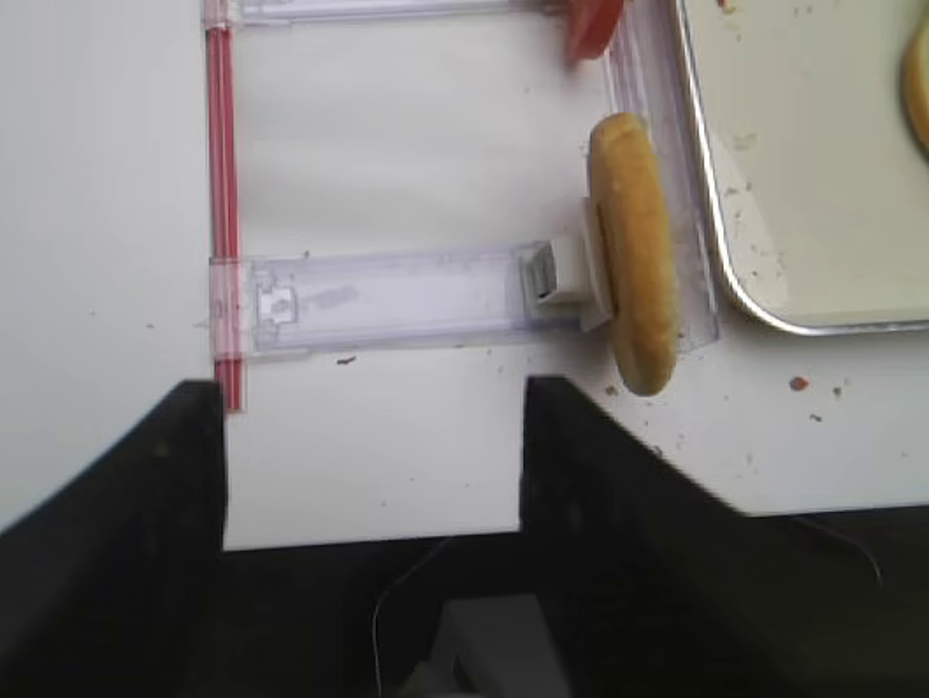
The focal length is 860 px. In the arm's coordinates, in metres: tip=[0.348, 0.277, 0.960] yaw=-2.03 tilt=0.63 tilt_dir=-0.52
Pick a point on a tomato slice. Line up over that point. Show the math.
Tomato slice: at (599, 0)
Where the gripper would land: (347, 457)
Offset right in the image ~ 0.091 m
Offset up in the image ~ 0.160 m
Image right, in the arm's axes = (cos(yaw), sin(yaw)) = (cos(-2.03), sin(-2.03)) = (-0.443, -0.896)
Image up, in the arm's axes = (-sin(yaw), cos(yaw)) = (0.896, -0.443)
Move = offset right * image right + offset up * image up = 0.091 * (-0.443, -0.896) + 0.160 * (0.896, -0.443) = (0.103, -0.152) m
New position = tip + move = (0.348, 0.277) + (0.103, -0.152) = (0.451, 0.125) m
Length of the move = sqrt(0.103**2 + (-0.152)**2) = 0.184 m
Lined up before moving (within 0.02 m)? 0.184 >= 0.02, so no
